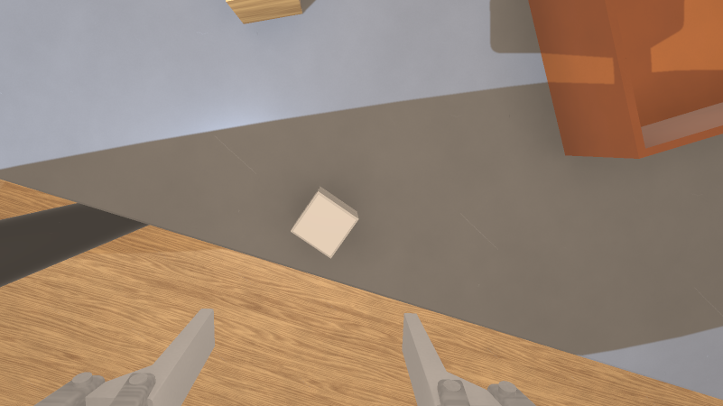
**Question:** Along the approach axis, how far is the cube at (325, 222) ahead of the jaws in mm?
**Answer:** 91 mm

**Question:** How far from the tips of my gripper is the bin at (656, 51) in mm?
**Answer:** 284 mm

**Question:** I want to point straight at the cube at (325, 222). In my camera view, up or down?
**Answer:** up

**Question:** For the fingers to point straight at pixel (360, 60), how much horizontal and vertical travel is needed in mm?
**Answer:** right by 26 mm; up by 122 mm

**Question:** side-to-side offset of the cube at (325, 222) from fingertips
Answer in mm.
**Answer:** right by 3 mm

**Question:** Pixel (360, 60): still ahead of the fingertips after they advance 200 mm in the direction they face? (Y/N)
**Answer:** N

